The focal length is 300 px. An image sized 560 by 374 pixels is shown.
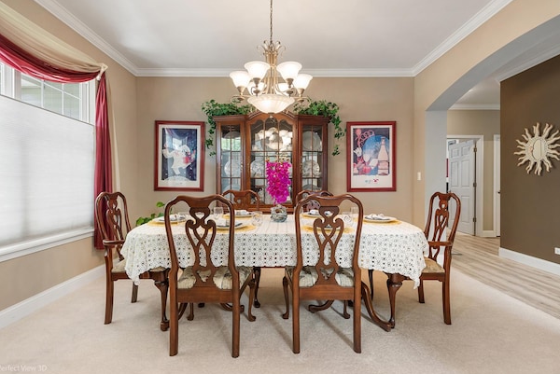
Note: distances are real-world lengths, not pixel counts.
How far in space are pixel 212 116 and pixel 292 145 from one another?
46.3 inches

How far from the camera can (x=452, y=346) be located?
76.7 inches

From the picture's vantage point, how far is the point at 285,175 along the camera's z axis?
2.22 m

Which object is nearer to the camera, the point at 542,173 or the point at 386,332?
the point at 386,332

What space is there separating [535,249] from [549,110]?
67.9 inches

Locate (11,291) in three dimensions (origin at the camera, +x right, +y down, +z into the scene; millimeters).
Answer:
(-2060, 801, 2332)

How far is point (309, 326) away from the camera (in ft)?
7.26

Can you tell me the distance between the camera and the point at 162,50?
3637mm

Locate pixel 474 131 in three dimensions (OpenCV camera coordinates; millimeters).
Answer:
(3877, -1100, 5912)

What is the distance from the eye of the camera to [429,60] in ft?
12.6

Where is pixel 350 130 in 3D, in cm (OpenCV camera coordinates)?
(102, -83, 431)

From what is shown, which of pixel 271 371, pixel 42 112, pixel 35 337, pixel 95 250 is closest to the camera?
pixel 271 371

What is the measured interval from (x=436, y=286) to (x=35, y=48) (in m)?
4.14

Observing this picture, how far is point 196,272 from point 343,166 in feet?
9.90

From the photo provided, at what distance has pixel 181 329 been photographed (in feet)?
7.15

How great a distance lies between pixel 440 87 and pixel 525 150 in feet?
4.80

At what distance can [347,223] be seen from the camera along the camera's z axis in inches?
86.1

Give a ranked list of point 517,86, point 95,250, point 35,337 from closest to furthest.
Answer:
point 35,337
point 95,250
point 517,86

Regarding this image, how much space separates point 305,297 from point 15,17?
2.84 meters

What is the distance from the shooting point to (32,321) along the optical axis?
234 cm

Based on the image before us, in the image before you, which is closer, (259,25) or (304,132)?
(259,25)

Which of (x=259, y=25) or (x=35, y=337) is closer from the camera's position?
(x=35, y=337)

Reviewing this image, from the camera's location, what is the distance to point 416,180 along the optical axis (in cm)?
427
